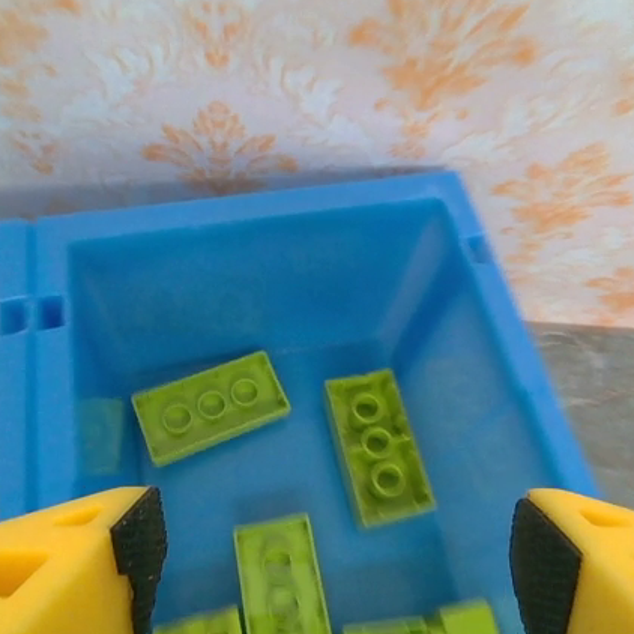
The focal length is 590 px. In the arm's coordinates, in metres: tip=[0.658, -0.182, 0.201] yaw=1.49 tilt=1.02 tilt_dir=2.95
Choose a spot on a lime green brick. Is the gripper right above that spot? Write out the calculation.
Lime green brick: at (463, 630)
Where the gripper would land: (271, 603)
Offset right in the image ≈ 0.070 m
Offset up in the image ≈ -0.009 m
Image right, in the arm's axes = (cos(yaw), sin(yaw)) = (cos(1.49), sin(1.49)) = (0.081, 0.997)
Image up, in the arm's axes = (-sin(yaw), cos(yaw)) = (-0.997, 0.081)
Move = offset right × image right + offset up × image up = 0.070 × (0.081, 0.997) + (-0.009) × (-0.997, 0.081) = (0.015, 0.069) m
New position = tip + move = (0.658, -0.182) + (0.015, 0.069) = (0.673, -0.113) m
Distance to move = √(0.015² + 0.069²) = 0.071 m
Lined up (within 0.02 m)? 0.071 ≥ 0.02, so no
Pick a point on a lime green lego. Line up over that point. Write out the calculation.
Lime green lego: at (190, 415)
Where the gripper would land: (271, 603)
Offset right in the image ≈ -0.040 m
Offset up in the image ≈ 0.074 m
Image right, in the arm's axes = (cos(yaw), sin(yaw)) = (cos(1.49), sin(1.49)) = (0.081, 0.997)
Image up, in the arm's axes = (-sin(yaw), cos(yaw)) = (-0.997, 0.081)
Move = offset right × image right + offset up × image up = -0.040 × (0.081, 0.997) + 0.074 × (-0.997, 0.081) = (-0.077, -0.034) m
New position = tip + move = (0.658, -0.182) + (-0.077, -0.034) = (0.581, -0.216) m
Distance to move = √((-0.077)² + (-0.034)²) = 0.084 m
Lined up before the move (within 0.02 m)? 0.084 ≥ 0.02, so no
